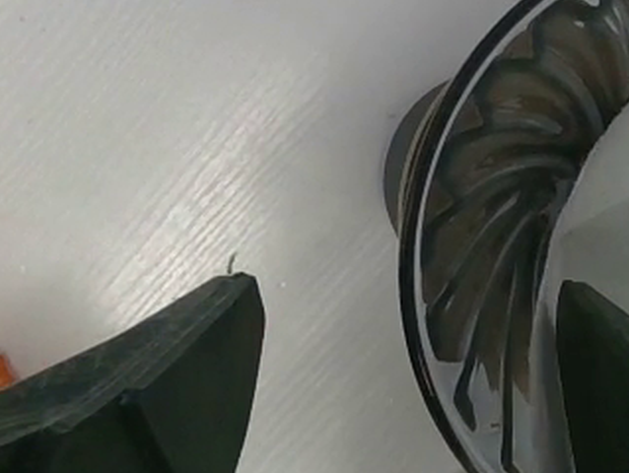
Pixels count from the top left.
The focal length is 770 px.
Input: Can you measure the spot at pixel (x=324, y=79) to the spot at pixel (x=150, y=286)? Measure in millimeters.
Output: Around 108 millimeters
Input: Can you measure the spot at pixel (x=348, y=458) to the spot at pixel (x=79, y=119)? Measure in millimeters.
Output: Around 174 millimeters
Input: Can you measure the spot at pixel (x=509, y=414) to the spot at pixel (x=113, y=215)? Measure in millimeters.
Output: Around 223 millimeters
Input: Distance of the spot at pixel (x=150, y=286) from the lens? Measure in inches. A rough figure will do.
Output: Around 13 inches
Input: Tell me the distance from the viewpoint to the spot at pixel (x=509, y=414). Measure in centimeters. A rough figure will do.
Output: Around 13 centimeters
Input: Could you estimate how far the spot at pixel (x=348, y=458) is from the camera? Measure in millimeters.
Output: Around 330 millimeters
